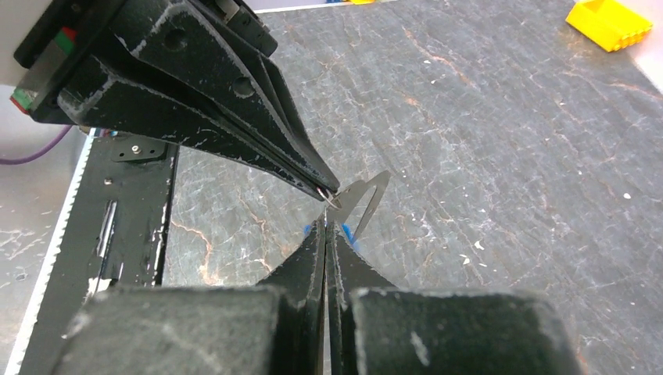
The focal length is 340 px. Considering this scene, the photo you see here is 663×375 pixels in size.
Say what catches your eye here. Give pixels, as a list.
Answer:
- ring (334,198)

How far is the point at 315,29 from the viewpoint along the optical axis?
1.943 feet

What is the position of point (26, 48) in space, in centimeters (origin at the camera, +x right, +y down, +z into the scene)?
(-9.0, -4.2, 9.9)

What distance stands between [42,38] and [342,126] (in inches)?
15.27

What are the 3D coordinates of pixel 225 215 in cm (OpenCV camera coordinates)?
(-12.4, 3.2, 40.2)

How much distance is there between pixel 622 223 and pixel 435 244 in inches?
8.68

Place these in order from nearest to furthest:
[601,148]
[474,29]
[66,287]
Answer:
[66,287] → [601,148] → [474,29]

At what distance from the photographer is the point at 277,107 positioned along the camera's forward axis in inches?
6.53

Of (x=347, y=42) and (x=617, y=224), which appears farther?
(x=347, y=42)

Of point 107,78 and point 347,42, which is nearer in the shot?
point 107,78

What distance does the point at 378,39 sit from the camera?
57.4 cm

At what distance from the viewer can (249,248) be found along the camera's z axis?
379 millimetres

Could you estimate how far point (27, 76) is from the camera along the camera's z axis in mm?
102

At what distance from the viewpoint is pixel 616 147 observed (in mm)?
443

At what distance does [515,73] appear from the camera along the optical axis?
1.711ft

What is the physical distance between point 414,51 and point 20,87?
21.42 inches

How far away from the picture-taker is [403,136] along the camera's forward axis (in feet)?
1.508

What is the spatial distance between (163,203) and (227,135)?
31.8cm
